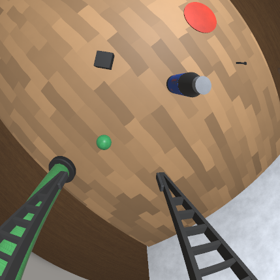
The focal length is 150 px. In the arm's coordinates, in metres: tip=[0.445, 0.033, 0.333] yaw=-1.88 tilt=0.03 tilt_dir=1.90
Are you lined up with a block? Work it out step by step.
Block: at (104, 60)
Going straight down, the gripper lands at: (123, 109)
Gap right in the picture: about -0.043 m
Gap up in the picture: about 0.119 m
Picture right, in the arm's axes = (cos(yaw), sin(yaw)) = (cos(-1.88), sin(-1.88)) = (-0.304, -0.953)
Picture up, in the arm's axes = (-sin(yaw), cos(yaw)) = (0.953, -0.304)
Move = gap right * picture right + gap up * picture up = -0.043 * (-0.304, -0.953) + 0.119 * (0.953, -0.304) = (0.126, 0.005) m
Goal = tip + move = (0.445, 0.033) + (0.126, 0.005) = (0.571, 0.038) m
Distance to move = sqrt(0.126^2 + 0.005^2) = 0.126 m
Lined up (within 0.02 m)? 0.126 >= 0.02, so no
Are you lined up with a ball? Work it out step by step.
Ball: at (104, 142)
Going straight down, the gripper lands at: (123, 109)
Gap right in the picture: about -0.048 m
Gap up in the picture: about -0.077 m
Picture right, in the arm's axes = (cos(yaw), sin(yaw)) = (cos(-1.88), sin(-1.88)) = (-0.304, -0.953)
Picture up, in the arm's axes = (-sin(yaw), cos(yaw)) = (0.953, -0.304)
Move = gap right * picture right + gap up * picture up = -0.048 * (-0.304, -0.953) + (-0.077) * (0.953, -0.304) = (-0.059, 0.069) m
Goal = tip + move = (0.445, 0.033) + (-0.059, 0.069) = (0.386, 0.102) m
Distance to move = sqrt((-0.059)^2 + 0.069^2) = 0.091 m
Lined up (within 0.02 m)? 0.091 >= 0.02, so no
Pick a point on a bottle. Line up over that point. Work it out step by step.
Bottle: at (188, 84)
Going straight down, the gripper lands at: (123, 109)
Gap right in the picture: about 0.115 m
Gap up in the picture: about 0.068 m
Picture right, in the arm's axes = (cos(yaw), sin(yaw)) = (cos(-1.88), sin(-1.88)) = (-0.304, -0.953)
Picture up, in the arm's axes = (-sin(yaw), cos(yaw)) = (0.953, -0.304)
Move = gap right * picture right + gap up * picture up = 0.115 * (-0.304, -0.953) + 0.068 * (0.953, -0.304) = (0.030, -0.130) m
Goal = tip + move = (0.445, 0.033) + (0.030, -0.130) = (0.475, -0.097) m
Distance to move = sqrt(0.030^2 + (-0.130)^2) = 0.133 m
Lined up before the move (within 0.02 m)? 0.133 >= 0.02, so no
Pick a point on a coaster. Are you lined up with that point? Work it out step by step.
Coaster: at (199, 17)
Going straight down, the gripper lands at: (123, 109)
Gap right in the picture: about 0.201 m
Gap up in the picture: about 0.273 m
Picture right, in the arm's axes = (cos(yaw), sin(yaw)) = (cos(-1.88), sin(-1.88)) = (-0.304, -0.953)
Picture up, in the arm's axes = (-sin(yaw), cos(yaw)) = (0.953, -0.304)
Move = gap right * picture right + gap up * picture up = 0.201 * (-0.304, -0.953) + 0.273 * (0.953, -0.304) = (0.199, -0.275) m
Goal = tip + move = (0.445, 0.033) + (0.199, -0.275) = (0.644, -0.242) m
Distance to move = sqrt(0.199^2 + (-0.275)^2) = 0.339 m
Lined up (within 0.02 m)? 0.339 >= 0.02, so no
